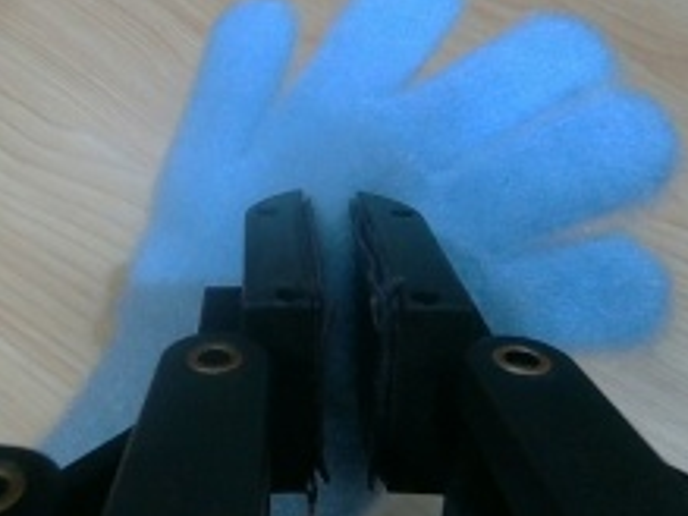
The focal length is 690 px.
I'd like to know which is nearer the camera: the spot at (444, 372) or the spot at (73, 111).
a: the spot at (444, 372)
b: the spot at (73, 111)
a
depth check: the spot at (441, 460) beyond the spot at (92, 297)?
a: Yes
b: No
b
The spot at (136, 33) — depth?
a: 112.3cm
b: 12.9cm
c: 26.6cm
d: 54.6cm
c
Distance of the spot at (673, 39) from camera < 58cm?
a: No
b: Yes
b
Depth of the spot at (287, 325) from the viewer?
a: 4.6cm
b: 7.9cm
b
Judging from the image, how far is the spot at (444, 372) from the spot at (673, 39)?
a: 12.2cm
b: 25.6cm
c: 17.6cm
b
